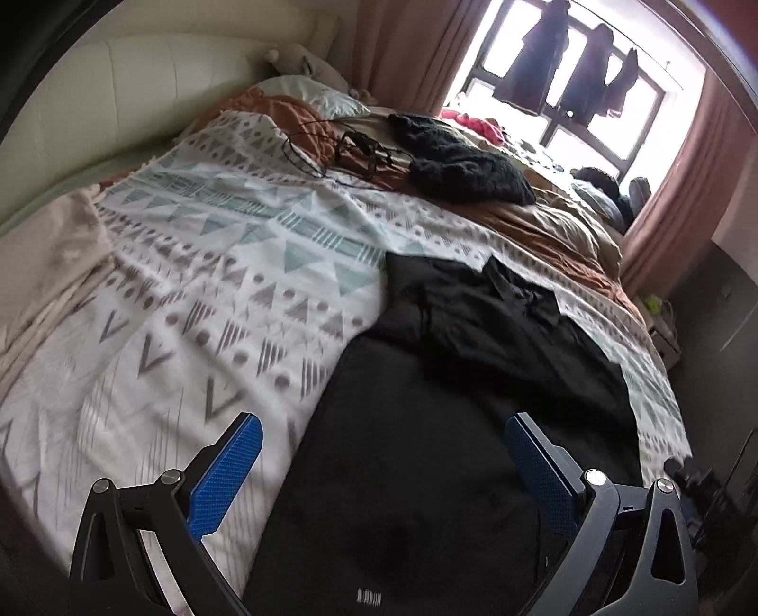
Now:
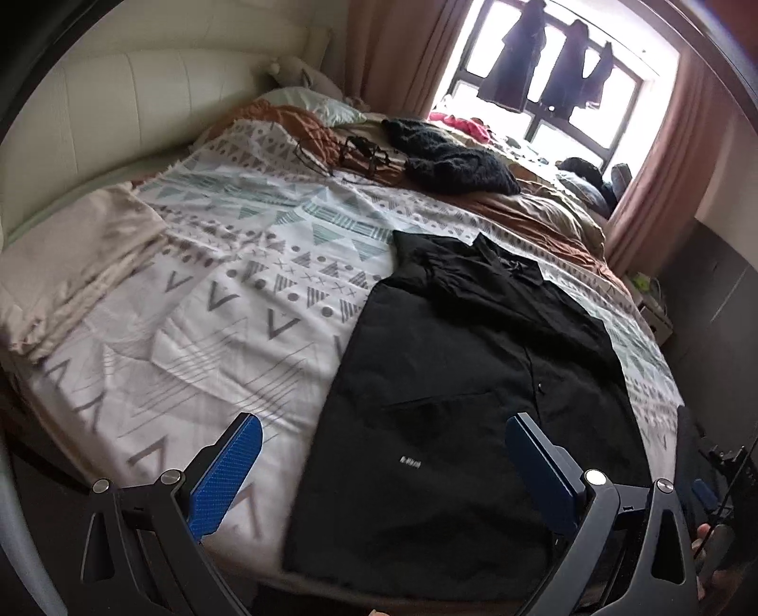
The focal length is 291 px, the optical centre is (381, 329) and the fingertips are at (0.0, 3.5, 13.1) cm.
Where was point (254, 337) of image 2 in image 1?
[188, 418]
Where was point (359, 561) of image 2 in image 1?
out of view
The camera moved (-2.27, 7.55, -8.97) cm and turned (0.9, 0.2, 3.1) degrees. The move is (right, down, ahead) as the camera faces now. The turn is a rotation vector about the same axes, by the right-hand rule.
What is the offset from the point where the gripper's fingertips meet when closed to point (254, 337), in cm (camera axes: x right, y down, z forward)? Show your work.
Same point in image 1: (188, 418)
Lens distortion: too large to triangulate
Estimated depth ≈ 27.8 cm
Right of the camera ≈ -12.9 cm
Down from the camera ≈ 0.8 cm
Offset = (right, down, depth) − fingertips = (-12.9, 0.8, 27.8) − (0.0, 3.5, 13.1) = (-12.9, -2.7, 14.7) cm
Between the fingers? no
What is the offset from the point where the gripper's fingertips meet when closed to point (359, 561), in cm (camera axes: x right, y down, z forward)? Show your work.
Same point in image 1: out of view, so can't triangulate
Estimated depth ≈ 13.8 cm
Right of the camera ≈ -1.3 cm
Down from the camera ≈ 14.5 cm
Offset = (right, down, depth) − fingertips = (-1.3, 14.5, 13.8) − (0.0, 3.5, 13.1) = (-1.3, 11.0, 0.7) cm
Between the fingers? no
